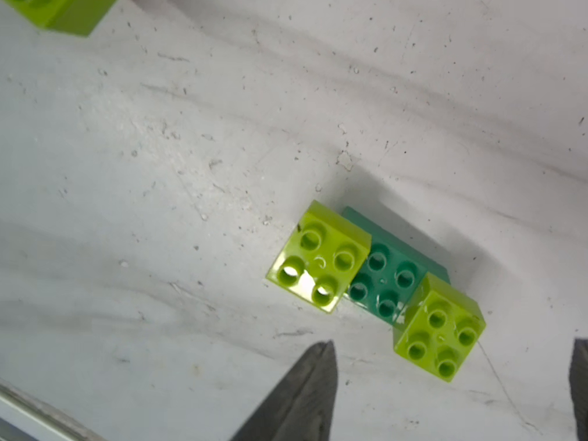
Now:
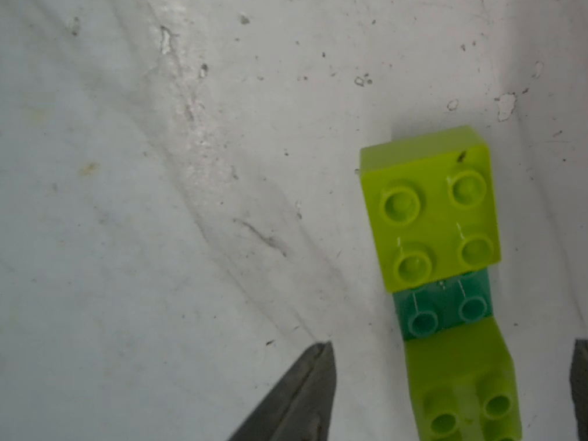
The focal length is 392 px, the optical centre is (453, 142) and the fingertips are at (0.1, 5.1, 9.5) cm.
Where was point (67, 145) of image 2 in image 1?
[179, 366]
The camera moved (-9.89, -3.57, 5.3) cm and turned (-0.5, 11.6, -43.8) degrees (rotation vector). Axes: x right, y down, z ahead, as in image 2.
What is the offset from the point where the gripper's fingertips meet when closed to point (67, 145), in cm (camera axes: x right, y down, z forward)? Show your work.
In image 1: (179, 366)
Lens distortion: small, but non-square pixels can throw off triangulation
Depth by eye ≈ 10.9 cm
Right of the camera = (x - centre x) · depth / focal length = (67 - 453) · 10.9 / 392 = -10.7 cm
Down from the camera = (y - centre y) · depth / focal length = (145 - 142) · 10.9 / 392 = 0.1 cm
Offset = (right, down, depth) - fingertips = (-10.7, 0.1, 10.9) - (0.1, 5.1, 9.5) = (-10.8, -5.0, 1.4) cm
Between the fingers? no
